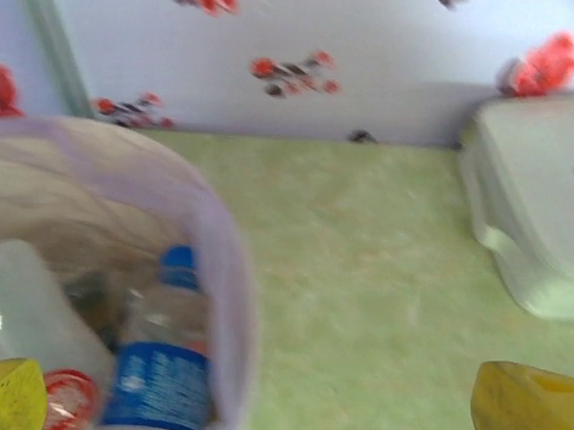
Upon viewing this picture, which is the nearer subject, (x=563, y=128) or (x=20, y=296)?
(x=20, y=296)

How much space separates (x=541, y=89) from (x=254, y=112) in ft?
1.23

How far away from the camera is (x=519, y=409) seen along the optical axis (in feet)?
0.26

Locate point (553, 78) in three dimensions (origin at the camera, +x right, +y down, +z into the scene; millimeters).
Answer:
(330, -170, 612)

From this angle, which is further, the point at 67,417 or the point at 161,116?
the point at 161,116

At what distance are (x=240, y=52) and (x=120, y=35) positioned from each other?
6.00 inches

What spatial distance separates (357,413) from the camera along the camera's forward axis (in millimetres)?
474

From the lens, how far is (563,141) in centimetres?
57.2

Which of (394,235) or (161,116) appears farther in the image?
(161,116)

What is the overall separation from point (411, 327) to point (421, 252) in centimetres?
9.7

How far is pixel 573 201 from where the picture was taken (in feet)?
1.72

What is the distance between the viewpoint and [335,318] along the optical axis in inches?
20.86

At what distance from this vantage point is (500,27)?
0.56 metres

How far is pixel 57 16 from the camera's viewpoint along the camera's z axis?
552 millimetres

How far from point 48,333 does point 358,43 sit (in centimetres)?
47.2

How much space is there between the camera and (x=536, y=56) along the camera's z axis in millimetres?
589

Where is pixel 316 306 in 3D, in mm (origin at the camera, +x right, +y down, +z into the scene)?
(32, 101, 537)

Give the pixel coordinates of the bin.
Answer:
[224, 235]
